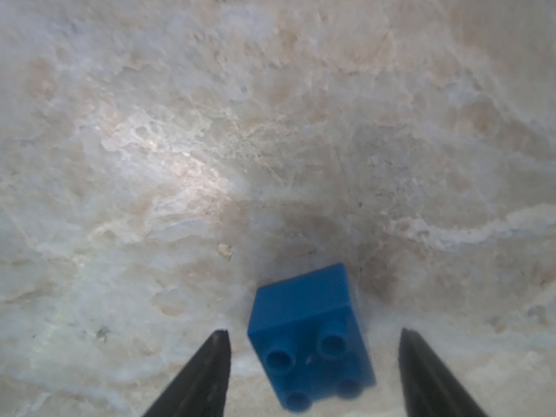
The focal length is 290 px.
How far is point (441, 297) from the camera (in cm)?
10.5
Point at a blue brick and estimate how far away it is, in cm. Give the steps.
Position in the image: (306, 338)
Opposite edges: (257, 354), (359, 327)
Apparent size = sqrt((359 - 257)**2 + (354 - 327)**2) = 106 px
True size ~ 3.0 cm
Distance from the camera = focal length * true size / apparent size = 290 * 3.0 / 106 = 8.2 cm
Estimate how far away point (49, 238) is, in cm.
9.7
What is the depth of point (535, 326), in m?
0.11
